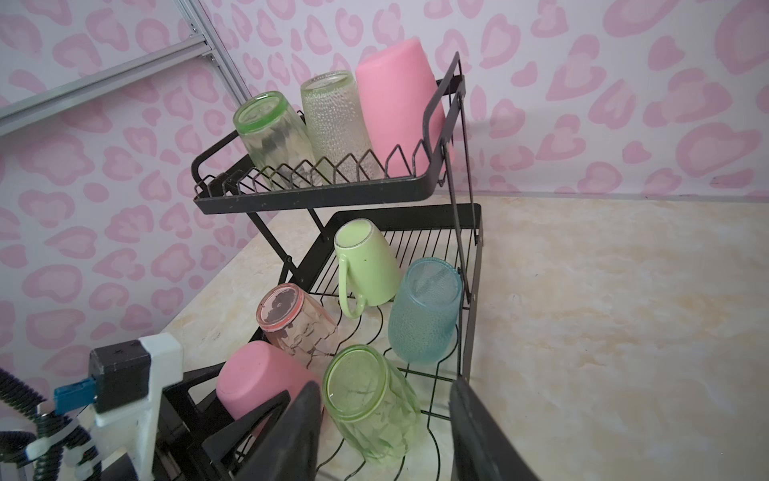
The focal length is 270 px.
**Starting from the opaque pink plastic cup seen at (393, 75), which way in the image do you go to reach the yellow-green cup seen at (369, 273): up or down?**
down

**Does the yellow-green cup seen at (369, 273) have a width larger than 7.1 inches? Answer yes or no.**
no

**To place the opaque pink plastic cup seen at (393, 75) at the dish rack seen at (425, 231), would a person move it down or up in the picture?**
down

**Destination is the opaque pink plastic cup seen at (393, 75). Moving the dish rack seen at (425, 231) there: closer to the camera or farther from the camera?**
closer

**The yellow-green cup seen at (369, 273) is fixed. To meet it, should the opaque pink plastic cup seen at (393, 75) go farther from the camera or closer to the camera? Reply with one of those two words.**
farther

